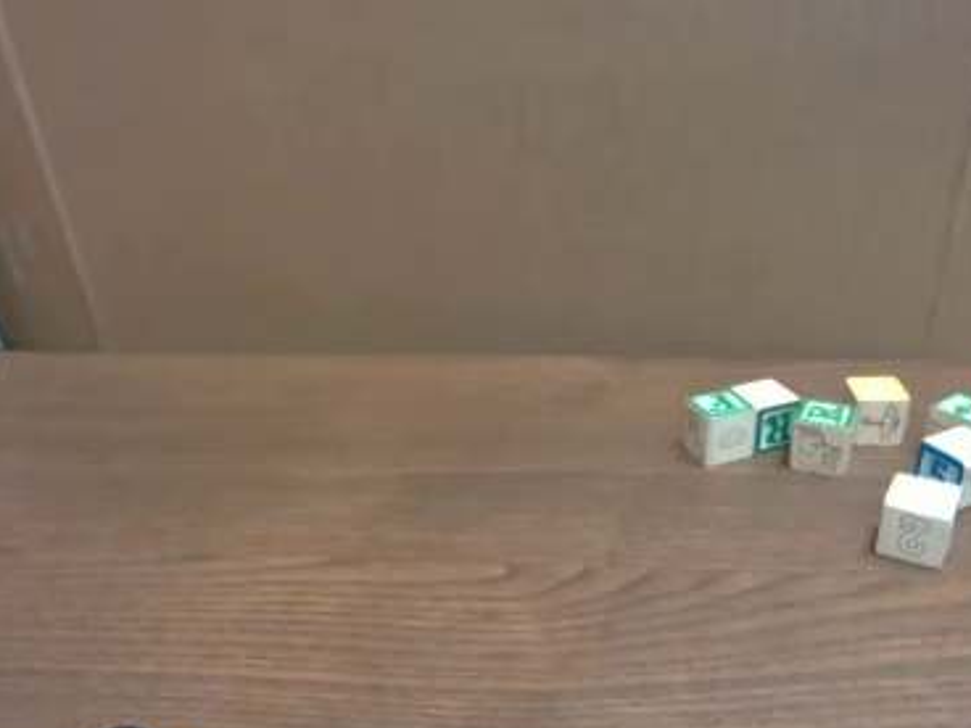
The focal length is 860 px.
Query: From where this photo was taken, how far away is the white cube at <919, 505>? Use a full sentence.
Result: The white cube at <919, 505> lies at roughly 0.384 m from the camera.
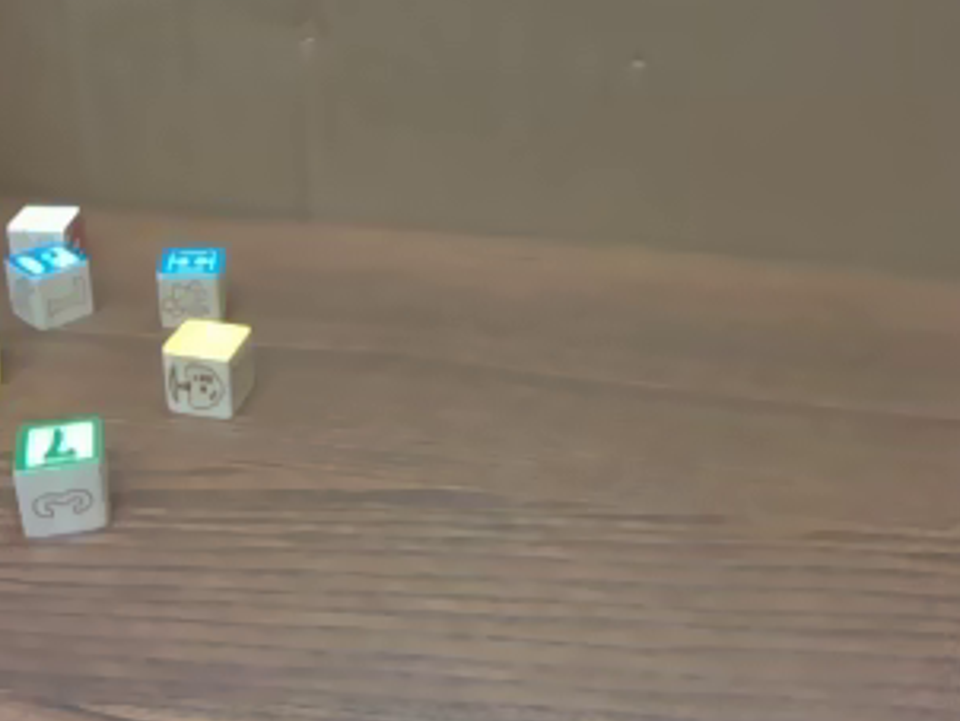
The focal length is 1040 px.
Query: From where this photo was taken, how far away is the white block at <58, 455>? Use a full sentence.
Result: The white block at <58, 455> lies at roughly 0.369 m from the camera.
